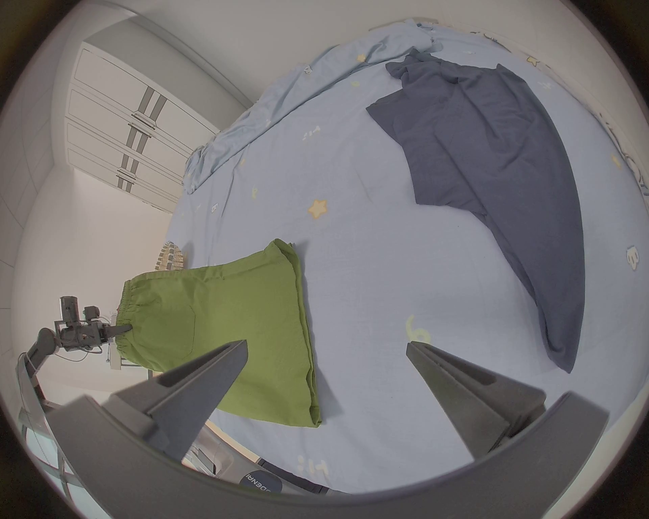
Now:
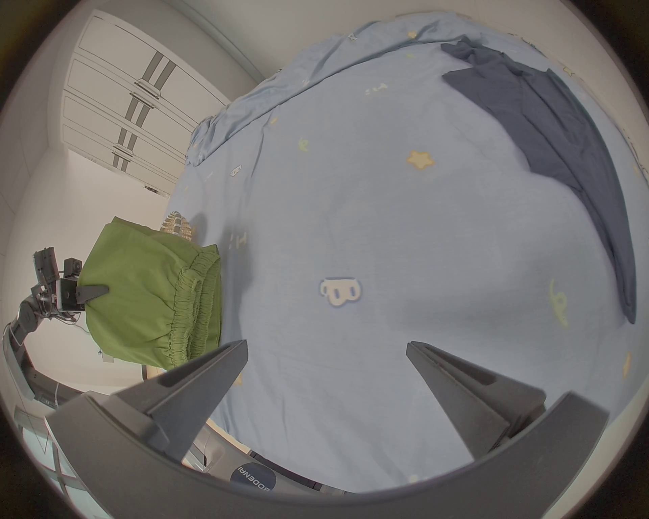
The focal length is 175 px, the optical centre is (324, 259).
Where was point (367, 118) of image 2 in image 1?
[296, 167]
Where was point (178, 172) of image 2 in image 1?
[178, 193]
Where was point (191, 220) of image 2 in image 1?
[183, 247]
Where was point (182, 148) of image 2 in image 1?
[180, 172]
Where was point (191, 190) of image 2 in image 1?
[185, 218]
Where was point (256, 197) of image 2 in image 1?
[223, 236]
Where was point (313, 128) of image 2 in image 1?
[262, 175]
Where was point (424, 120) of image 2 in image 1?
[333, 166]
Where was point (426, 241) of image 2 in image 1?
[305, 279]
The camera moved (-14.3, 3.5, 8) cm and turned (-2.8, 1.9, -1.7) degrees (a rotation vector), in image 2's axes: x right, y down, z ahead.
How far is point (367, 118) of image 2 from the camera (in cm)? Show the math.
In image 1: (296, 167)
Lens distortion: too large to triangulate
Depth ≈ 25.5 cm
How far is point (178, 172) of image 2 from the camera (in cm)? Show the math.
In image 1: (178, 193)
Lens distortion: too large to triangulate
Depth ≈ 132.4 cm
